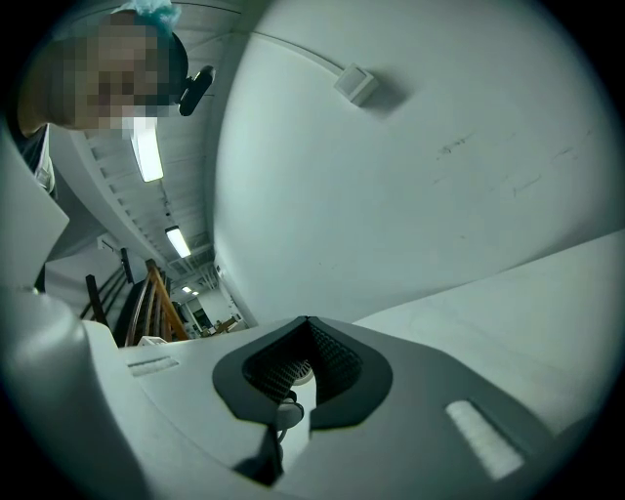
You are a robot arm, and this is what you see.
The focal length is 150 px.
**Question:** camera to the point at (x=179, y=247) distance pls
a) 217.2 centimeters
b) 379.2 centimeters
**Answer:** a

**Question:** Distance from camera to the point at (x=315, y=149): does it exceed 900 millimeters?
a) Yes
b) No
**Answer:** b

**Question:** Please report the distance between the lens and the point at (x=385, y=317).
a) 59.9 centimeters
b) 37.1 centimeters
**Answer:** b

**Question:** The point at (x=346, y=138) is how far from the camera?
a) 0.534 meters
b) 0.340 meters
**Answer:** b

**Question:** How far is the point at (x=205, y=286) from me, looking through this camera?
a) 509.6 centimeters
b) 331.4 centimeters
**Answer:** a

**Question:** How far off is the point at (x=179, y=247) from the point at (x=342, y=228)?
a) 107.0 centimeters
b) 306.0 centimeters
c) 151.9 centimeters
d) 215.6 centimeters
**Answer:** b

